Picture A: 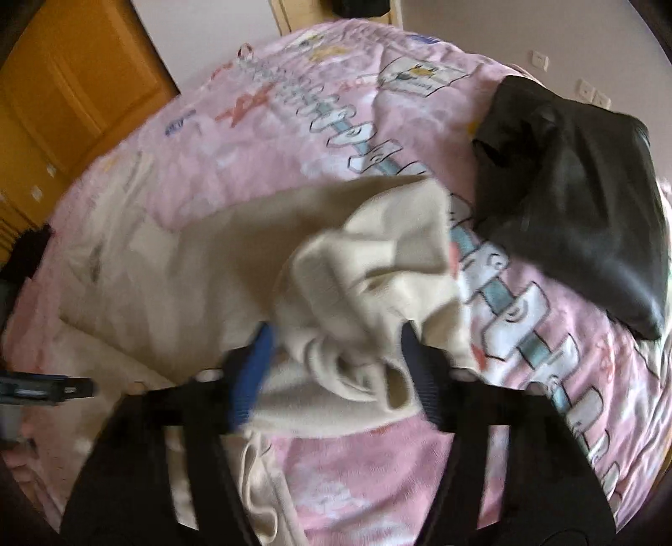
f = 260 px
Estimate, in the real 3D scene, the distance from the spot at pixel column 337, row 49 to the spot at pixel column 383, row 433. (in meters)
roughly 0.874 m
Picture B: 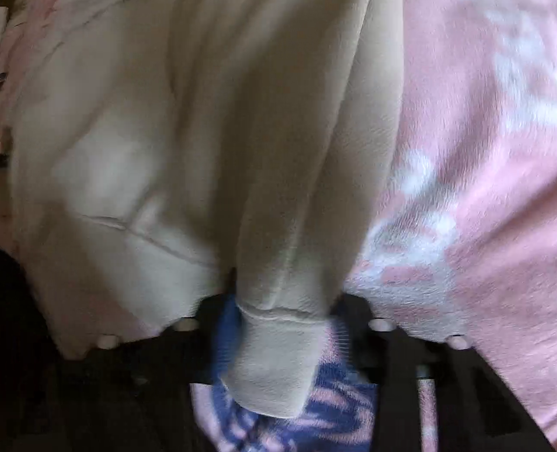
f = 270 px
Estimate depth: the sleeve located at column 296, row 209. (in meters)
roughly 0.095 m
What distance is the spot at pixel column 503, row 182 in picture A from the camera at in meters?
roughly 0.222 m
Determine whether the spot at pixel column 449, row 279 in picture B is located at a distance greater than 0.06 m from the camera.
yep
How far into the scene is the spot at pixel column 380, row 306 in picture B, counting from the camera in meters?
roughly 0.129 m
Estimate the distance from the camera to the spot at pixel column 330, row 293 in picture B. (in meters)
roughly 0.098 m
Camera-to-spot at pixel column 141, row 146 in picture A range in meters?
roughly 0.592 m
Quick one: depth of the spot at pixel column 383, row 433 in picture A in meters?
roughly 0.175 m
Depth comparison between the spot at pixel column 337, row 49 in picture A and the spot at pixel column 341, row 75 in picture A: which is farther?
the spot at pixel column 337, row 49 in picture A
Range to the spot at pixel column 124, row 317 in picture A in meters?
roughly 0.272 m
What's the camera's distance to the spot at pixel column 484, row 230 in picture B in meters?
roughly 0.111 m
